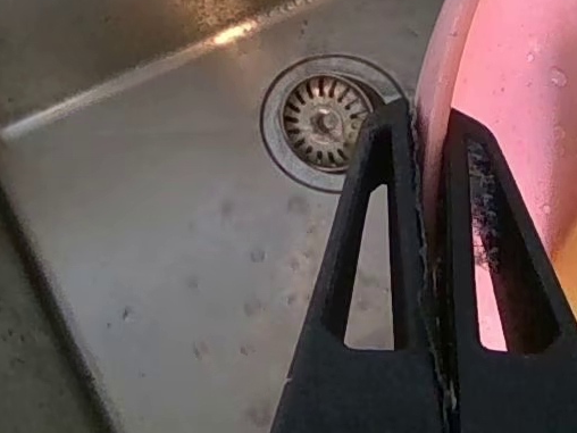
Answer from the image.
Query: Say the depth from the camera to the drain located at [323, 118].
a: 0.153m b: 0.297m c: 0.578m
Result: c
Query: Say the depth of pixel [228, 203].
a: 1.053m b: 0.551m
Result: b
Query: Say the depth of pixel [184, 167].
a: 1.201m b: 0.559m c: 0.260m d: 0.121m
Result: b
